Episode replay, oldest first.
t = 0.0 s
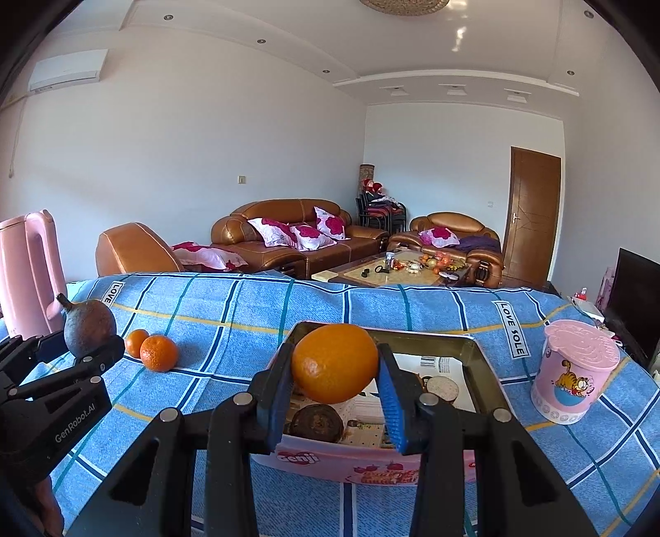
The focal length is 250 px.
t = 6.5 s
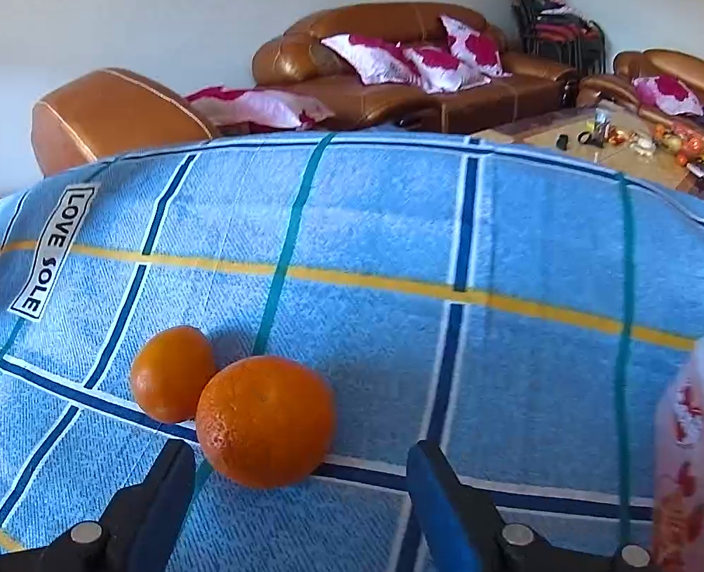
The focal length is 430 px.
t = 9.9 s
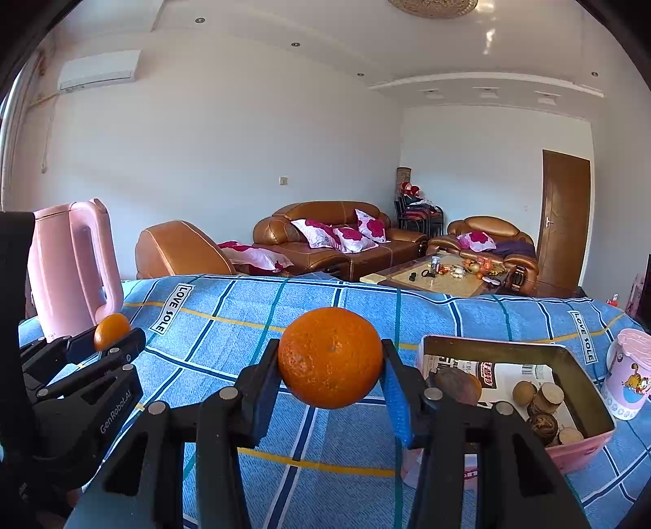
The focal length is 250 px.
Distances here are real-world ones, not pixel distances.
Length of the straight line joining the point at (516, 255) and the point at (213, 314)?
Just about 322.4cm.
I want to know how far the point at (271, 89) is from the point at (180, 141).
118.3cm
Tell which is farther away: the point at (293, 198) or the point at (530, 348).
The point at (293, 198) is further away.
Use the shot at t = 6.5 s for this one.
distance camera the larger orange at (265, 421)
Depth: 12.2cm.
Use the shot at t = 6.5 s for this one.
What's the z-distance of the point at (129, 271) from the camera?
The camera is 20.4cm from the point at (129, 271).
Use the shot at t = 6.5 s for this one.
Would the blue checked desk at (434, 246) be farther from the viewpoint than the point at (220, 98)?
No.
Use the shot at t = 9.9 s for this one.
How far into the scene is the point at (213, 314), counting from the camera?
About 30.7cm from the camera.
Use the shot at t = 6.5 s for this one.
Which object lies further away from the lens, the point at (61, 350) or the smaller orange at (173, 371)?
The point at (61, 350) is the more distant one.
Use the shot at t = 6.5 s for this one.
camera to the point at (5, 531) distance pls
Roughly 10.9cm.
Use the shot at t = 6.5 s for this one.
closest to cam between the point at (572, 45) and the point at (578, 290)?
Looks like the point at (578, 290).
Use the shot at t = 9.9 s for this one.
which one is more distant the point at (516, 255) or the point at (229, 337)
The point at (516, 255) is further away.
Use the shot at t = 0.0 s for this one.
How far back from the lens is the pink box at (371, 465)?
I'd estimate 12.7cm.
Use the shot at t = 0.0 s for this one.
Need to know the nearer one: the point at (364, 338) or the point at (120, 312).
The point at (364, 338), it seems.
